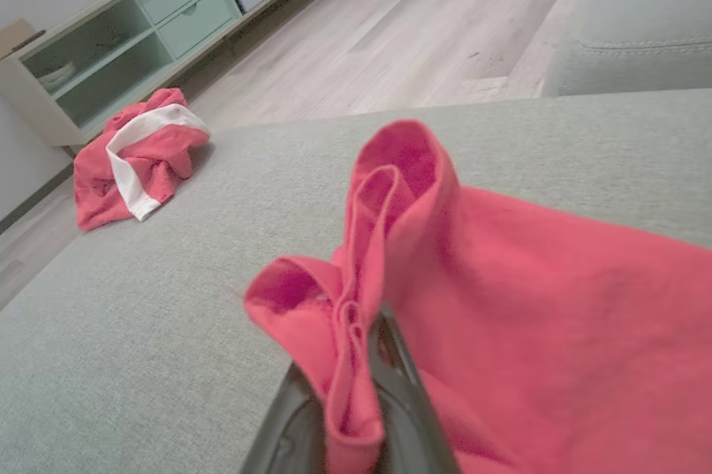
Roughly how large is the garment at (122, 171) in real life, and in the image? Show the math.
Real size: about 16.6 cm
Opposite edges: (77, 207), (194, 115)
Size in the image = sqrt((194 - 77)^2 + (207 - 115)^2) = 149 px
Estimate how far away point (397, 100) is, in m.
1.216
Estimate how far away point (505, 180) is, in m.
0.241
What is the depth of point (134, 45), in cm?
184.3
